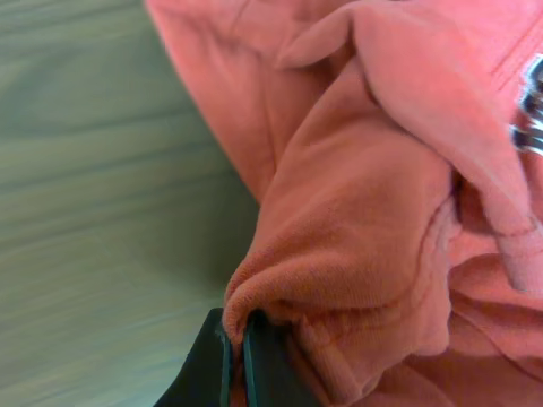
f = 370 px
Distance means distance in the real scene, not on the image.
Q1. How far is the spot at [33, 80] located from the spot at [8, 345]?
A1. about 127 millimetres

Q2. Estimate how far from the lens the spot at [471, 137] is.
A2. about 144 millimetres

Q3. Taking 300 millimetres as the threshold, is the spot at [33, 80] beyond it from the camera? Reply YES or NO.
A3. NO

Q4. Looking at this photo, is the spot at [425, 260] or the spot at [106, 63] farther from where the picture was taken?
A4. the spot at [106, 63]

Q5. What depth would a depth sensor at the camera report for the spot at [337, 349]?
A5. about 99 millimetres

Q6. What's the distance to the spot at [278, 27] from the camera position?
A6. about 182 millimetres

